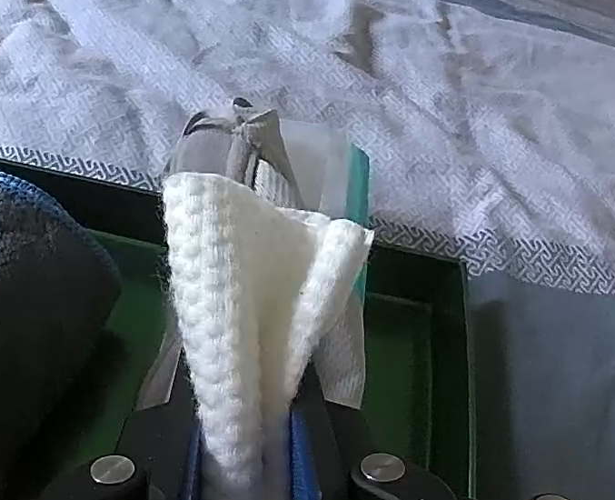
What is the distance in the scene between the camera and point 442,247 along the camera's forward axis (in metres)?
0.276

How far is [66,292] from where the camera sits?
0.531 ft

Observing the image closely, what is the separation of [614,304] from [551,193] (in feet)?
0.266

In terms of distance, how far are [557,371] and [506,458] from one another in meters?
0.057

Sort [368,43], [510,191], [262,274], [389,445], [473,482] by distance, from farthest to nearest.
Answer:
1. [368,43]
2. [510,191]
3. [389,445]
4. [473,482]
5. [262,274]

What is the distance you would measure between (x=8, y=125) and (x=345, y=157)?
0.178m

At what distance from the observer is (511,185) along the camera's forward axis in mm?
316

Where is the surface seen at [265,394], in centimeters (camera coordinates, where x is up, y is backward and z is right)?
(-2.6, -9.9, -0.7)

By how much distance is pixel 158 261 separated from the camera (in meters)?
0.234

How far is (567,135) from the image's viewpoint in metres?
0.370

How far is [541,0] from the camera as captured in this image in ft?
1.798

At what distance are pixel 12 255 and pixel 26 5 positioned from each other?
0.283m

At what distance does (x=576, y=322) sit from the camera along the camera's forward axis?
258 millimetres

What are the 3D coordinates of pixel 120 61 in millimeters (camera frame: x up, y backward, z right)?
(112, -311, -110)

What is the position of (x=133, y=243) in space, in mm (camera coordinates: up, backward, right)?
(3, -236, -75)

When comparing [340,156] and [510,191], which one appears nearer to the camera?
[340,156]

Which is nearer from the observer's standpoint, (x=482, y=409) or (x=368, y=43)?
(x=482, y=409)

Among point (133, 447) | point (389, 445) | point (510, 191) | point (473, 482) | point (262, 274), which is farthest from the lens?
point (510, 191)

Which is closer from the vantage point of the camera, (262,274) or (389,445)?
(262,274)

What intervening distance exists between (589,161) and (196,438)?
355 millimetres

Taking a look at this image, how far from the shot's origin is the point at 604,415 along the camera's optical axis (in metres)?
0.228

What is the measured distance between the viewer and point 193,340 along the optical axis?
99mm

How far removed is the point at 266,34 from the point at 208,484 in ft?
1.069
